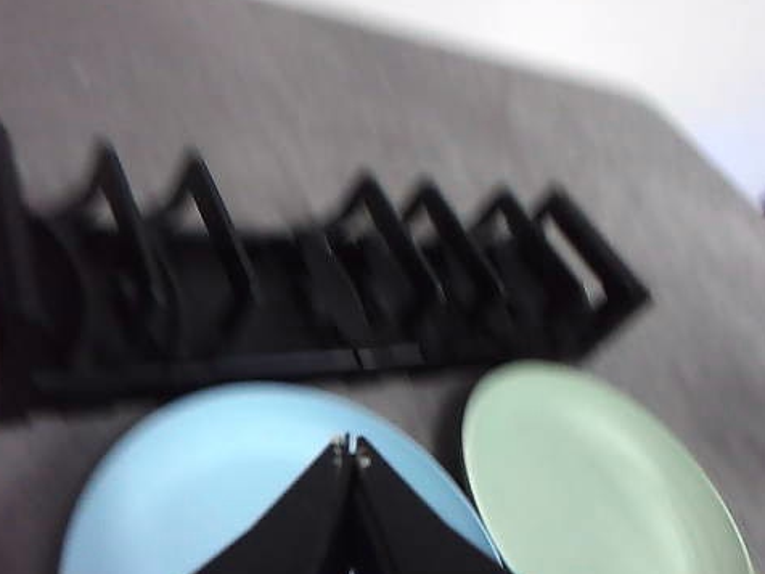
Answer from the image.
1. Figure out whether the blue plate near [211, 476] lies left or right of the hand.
Left
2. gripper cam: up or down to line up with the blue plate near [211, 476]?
Down
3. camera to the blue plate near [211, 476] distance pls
344 mm
